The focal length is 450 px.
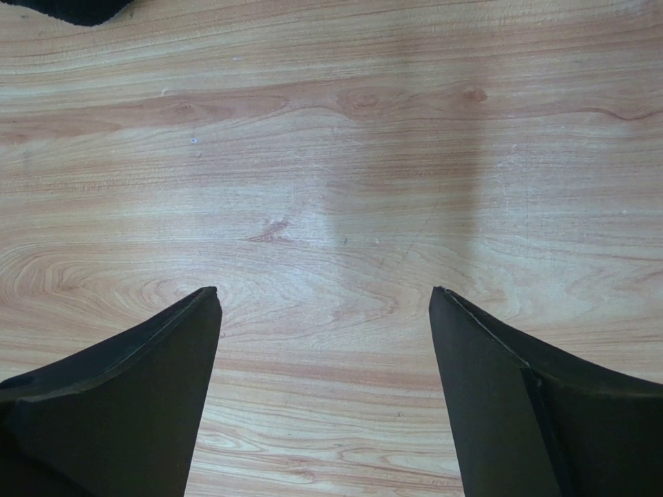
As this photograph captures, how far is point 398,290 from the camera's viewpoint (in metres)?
0.217

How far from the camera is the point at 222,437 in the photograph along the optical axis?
265 mm

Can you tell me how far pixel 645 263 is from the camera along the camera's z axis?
190 mm

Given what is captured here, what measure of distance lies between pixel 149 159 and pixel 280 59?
0.282ft

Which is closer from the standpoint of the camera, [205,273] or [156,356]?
[156,356]

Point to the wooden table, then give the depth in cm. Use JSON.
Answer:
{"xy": [335, 156], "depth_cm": 20.7}

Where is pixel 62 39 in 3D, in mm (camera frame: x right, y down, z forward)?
(-136, -106, 220)

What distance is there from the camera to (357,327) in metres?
0.227

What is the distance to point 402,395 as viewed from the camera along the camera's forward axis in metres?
0.232

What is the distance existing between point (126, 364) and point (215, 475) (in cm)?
22.9

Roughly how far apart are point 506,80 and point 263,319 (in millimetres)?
162

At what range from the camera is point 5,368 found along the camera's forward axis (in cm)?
29.1

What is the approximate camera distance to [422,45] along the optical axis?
187 millimetres

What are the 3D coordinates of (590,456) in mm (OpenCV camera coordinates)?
(35, 28, 59)

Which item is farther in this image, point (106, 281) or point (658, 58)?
point (106, 281)

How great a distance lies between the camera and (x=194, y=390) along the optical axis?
0.397 ft

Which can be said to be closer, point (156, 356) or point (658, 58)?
point (156, 356)

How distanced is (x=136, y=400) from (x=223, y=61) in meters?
0.169
